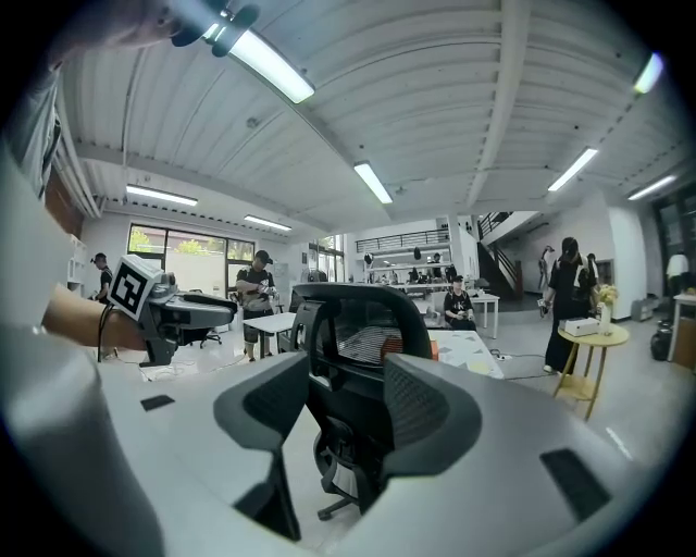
closest between point <373, 136> and point <244, 220> - Point <373, 136>.
point <322, 334>-to-point <323, 200> depth gap - 3.0 m.
depth reading for point <361, 164> - 1.7 m.
depth order point <246, 339> vs point <482, 331> - farther - Point <482, 331>.
